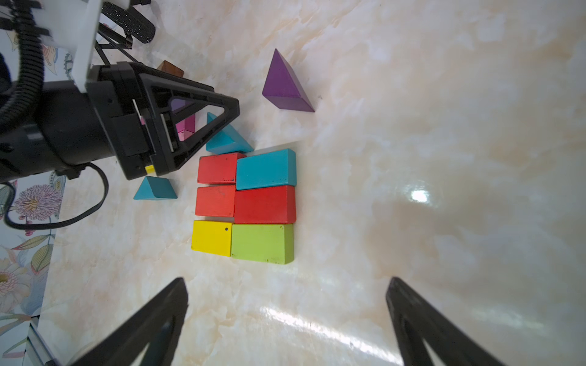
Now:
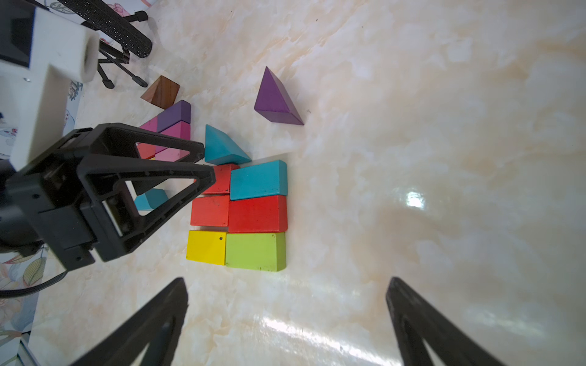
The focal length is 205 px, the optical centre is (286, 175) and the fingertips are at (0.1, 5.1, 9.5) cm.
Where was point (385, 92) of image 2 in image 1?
[404, 76]
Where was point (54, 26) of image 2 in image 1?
out of view
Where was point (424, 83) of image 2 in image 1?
[449, 66]
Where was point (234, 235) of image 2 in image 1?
[240, 226]
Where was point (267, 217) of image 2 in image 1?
[274, 208]
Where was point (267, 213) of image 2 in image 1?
[274, 204]
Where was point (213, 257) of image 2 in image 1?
[218, 248]
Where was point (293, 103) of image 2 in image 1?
[303, 89]
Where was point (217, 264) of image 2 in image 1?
[222, 255]
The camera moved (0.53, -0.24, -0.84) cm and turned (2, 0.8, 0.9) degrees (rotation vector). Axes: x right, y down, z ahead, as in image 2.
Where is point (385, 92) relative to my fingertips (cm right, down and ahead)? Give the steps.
Same point in image 1: (404, 76)
Lens distortion: small
With the camera's turn undone = (404, 76) rotated by (-2, -0.8, -0.9) degrees = (397, 84)
Parallax in x = 397 - 385 = 12 px
Pixels from centre = 397 - 286 = 111 px
Depth = (focal length * move right - pixels from centre * move ahead) / parallax = (205 * 0.53 - 111 * (-0.84)) / 12 = (108.65 - (-93.24)) / 12 = 201.89 / 12 = 16.8 cm
Right of the camera: about 8.1 cm
Down from the camera: about -6.3 cm
Offset = (right, down, depth) - fingertips = (8.1, -6.3, 16.8) - (0.1, 5.1, 9.5) = (8.0, -11.4, 7.3) cm
Between the fingers? no
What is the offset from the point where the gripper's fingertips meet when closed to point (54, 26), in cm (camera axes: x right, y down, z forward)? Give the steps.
Same point in image 1: out of view, so can't triangulate
Depth by eye: about 11.0 cm
Right of the camera: about -12.5 cm
Down from the camera: about -7.5 cm
Offset = (right, down, depth) - fingertips = (-12.5, -7.5, 11.0) - (0.1, 5.1, 9.5) = (-12.6, -12.6, 1.5) cm
Between the fingers? no
